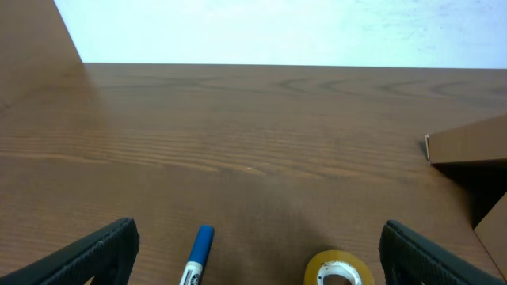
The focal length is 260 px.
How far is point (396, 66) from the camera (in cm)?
54.7
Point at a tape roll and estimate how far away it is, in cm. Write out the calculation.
Position in the image: (337, 262)
Edge pixels: (306, 267), (367, 267)
Apparent size = 367 - 306 = 61 px
True size ≈ 5.0 cm
Depth = focal length · true size / apparent size = 260 · 5.0 / 61 = 21.3 cm
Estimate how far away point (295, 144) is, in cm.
36.9
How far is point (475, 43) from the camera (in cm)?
49.5
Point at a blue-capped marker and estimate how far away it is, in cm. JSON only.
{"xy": [196, 264], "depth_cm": 22.5}
